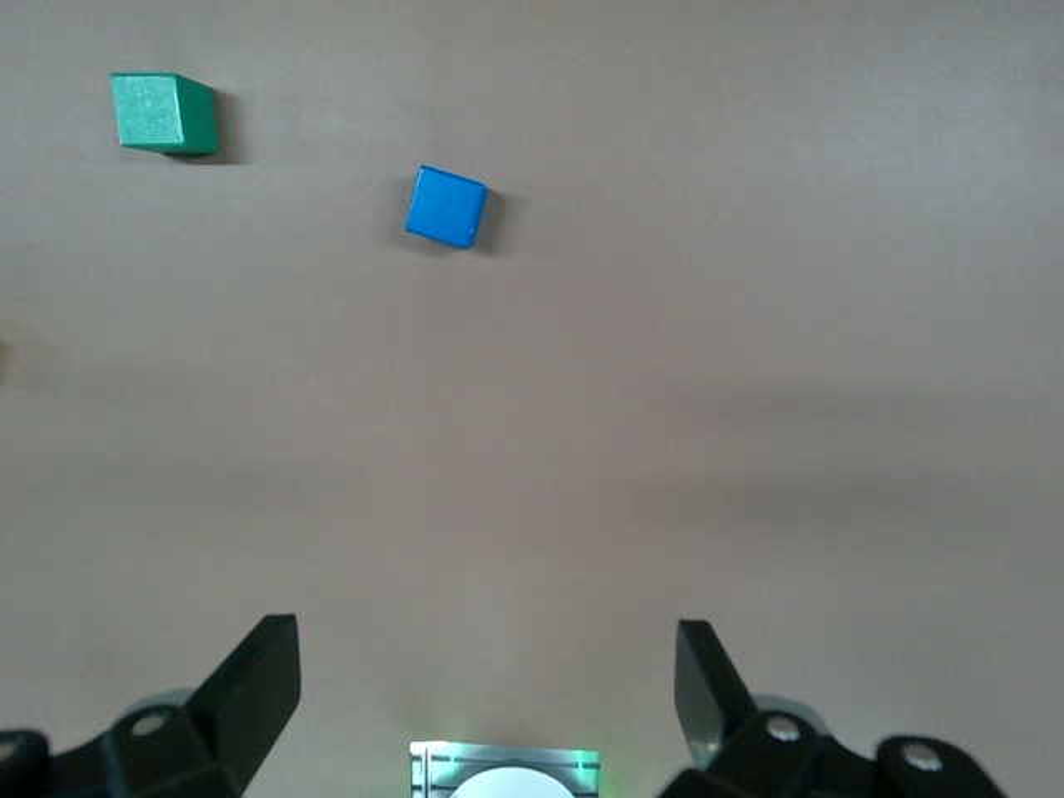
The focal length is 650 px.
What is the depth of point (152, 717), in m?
0.108
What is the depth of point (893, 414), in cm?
55.4
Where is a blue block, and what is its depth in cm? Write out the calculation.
Pixel: (449, 200)
Edges: (412, 197), (479, 218)
Apparent span = √((479 - 412)² + (218 - 197)²) = 70 px
Real span ≈ 5.1 cm
Depth = focal length × real span / apparent span = 650 × 5.1 / 70 = 47.4 cm
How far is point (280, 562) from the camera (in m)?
0.599
